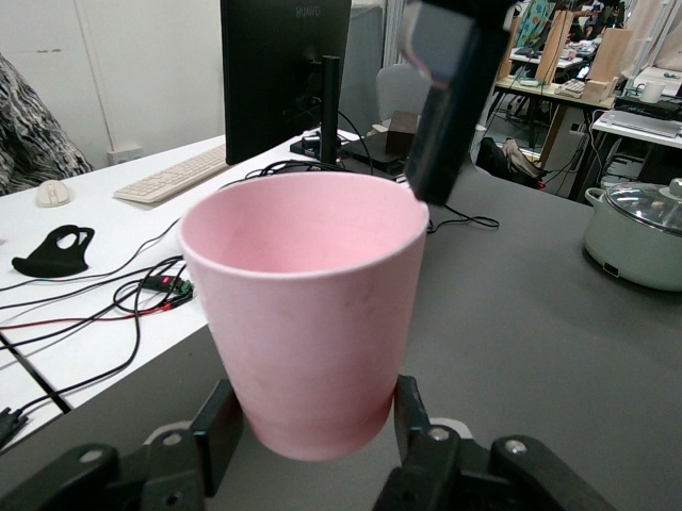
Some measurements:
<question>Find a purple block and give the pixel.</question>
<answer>There isn't a purple block in this view.</answer>
<question>At what distance from the camera does the cup at pixel [310, 299] appear? A rough figure will do. Answer in a sentence.</question>
<answer>The camera is 0.09 meters from the cup at pixel [310, 299].</answer>
